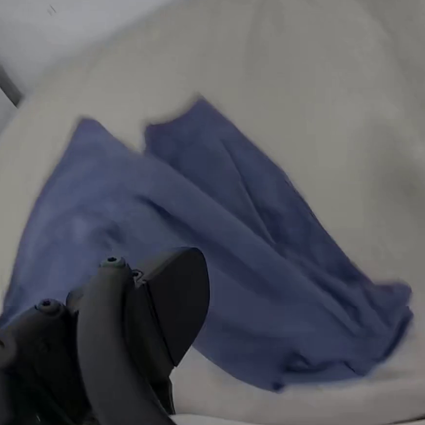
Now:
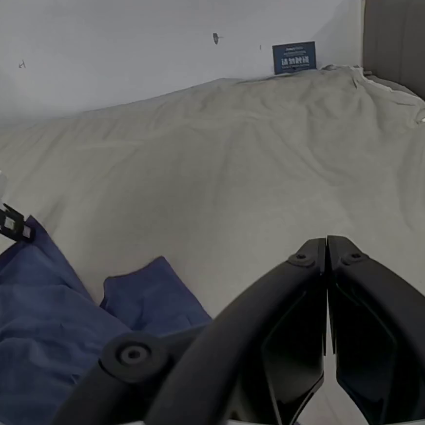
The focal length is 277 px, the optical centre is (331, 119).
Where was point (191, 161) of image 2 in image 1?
[226, 20]
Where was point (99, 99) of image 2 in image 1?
[132, 12]
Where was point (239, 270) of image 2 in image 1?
[276, 88]
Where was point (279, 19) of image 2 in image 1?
out of view
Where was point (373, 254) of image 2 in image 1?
[412, 57]
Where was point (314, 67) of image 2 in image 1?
out of view
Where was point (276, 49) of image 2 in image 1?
out of view
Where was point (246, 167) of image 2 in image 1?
[280, 10]
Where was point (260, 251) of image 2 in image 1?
[297, 69]
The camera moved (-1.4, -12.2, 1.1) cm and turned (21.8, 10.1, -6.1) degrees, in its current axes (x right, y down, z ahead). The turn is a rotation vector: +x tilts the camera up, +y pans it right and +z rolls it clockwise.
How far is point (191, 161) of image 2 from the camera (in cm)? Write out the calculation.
In image 1: (226, 20)
Lens distortion: too large to triangulate
Depth ≈ 54.3 cm
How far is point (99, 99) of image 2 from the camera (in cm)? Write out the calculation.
In image 1: (132, 12)
Lens distortion: too large to triangulate
Depth ≈ 90.3 cm
